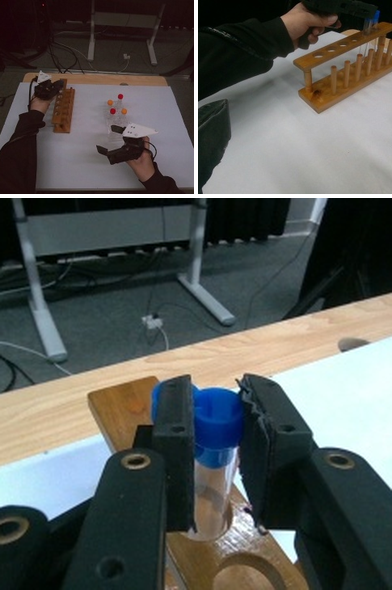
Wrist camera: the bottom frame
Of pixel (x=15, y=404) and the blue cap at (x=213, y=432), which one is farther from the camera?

My answer is pixel (x=15, y=404).

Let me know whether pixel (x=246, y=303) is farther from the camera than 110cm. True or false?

true

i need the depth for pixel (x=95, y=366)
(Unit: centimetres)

Around 130.8cm.

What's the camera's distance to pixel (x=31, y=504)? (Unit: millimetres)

It's about 212mm away.

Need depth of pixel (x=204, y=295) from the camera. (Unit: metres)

I'd estimate 1.712m.

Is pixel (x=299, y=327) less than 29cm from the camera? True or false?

false

